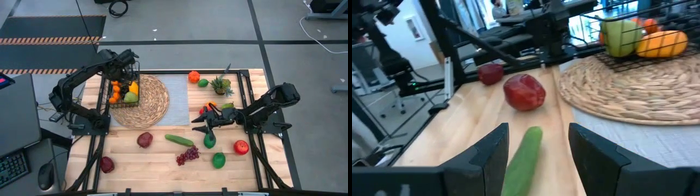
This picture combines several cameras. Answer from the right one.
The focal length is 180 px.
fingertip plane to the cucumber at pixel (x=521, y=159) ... 9.2 centimeters
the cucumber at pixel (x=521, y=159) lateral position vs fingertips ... left: 1.5 centimeters
